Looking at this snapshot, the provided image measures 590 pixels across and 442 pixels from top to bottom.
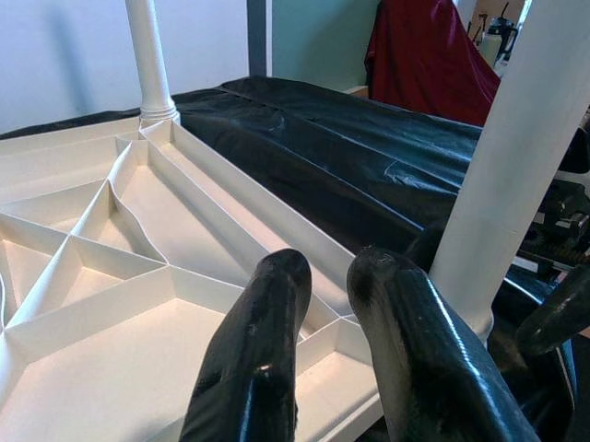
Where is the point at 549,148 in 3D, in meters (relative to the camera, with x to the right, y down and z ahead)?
(0.108, -0.031, 0.159)

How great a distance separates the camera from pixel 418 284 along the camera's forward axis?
7.3 centimetres

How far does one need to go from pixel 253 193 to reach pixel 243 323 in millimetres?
277

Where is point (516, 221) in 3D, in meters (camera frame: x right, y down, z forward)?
(0.103, 0.000, 0.174)

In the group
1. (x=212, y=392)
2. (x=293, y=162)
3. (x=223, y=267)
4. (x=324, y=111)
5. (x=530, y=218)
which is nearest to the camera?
(x=212, y=392)

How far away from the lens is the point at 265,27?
0.903m

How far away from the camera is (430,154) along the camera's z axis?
1.554 ft

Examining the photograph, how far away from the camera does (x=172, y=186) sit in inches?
14.62

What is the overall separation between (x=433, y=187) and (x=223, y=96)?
1.425ft

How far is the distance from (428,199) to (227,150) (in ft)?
0.832

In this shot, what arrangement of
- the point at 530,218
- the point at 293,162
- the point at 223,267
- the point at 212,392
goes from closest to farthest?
the point at 212,392
the point at 530,218
the point at 223,267
the point at 293,162

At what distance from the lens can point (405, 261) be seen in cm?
8.1

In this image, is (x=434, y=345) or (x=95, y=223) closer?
(x=434, y=345)

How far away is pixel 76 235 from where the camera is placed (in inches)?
10.03

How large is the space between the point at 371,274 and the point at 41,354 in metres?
0.194

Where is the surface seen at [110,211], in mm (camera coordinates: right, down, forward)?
(-155, -8, 311)

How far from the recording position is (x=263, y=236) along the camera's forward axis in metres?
0.302

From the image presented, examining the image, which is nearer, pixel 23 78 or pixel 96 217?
pixel 96 217

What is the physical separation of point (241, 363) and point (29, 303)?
0.193 metres

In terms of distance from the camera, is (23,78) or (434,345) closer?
(434,345)

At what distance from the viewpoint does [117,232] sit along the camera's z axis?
0.293 meters

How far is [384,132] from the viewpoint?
53.2cm

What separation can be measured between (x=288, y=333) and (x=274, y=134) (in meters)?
0.475
